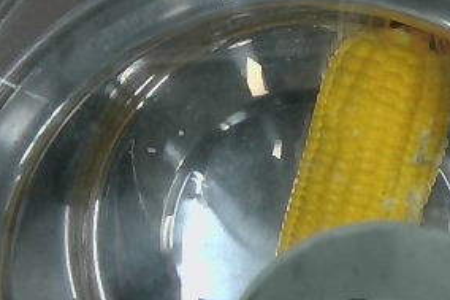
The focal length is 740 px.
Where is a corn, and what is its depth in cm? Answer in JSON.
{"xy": [374, 142], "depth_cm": 25.9}
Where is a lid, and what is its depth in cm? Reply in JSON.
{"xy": [138, 61], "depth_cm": 21.9}
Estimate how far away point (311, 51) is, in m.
0.261
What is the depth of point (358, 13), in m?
0.231
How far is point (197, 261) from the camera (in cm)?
27.8
